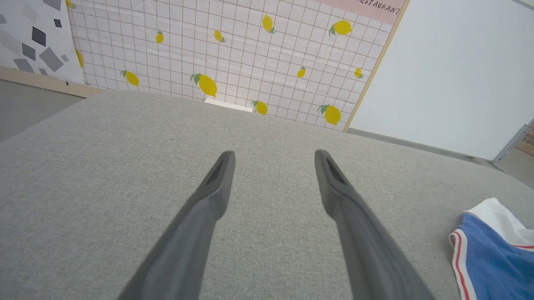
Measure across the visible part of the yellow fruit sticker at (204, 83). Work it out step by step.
True span: about 11.1 cm
Opposite edges: (193, 73), (215, 92)
Span in the image = sqrt((215 - 193)^2 + (92 - 73)^2) = 29 px
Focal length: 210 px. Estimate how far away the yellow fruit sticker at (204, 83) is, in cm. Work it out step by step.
Distance = focal length * true span / span in the image = 210 * 11.1 / 29 = 80.4 cm
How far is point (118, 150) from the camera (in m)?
0.25
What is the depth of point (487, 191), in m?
0.37
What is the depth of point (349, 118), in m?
0.88
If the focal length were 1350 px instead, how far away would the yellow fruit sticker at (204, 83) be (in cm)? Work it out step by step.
Distance = focal length * true span / span in the image = 1350 * 11.1 / 29 = 516.7 cm
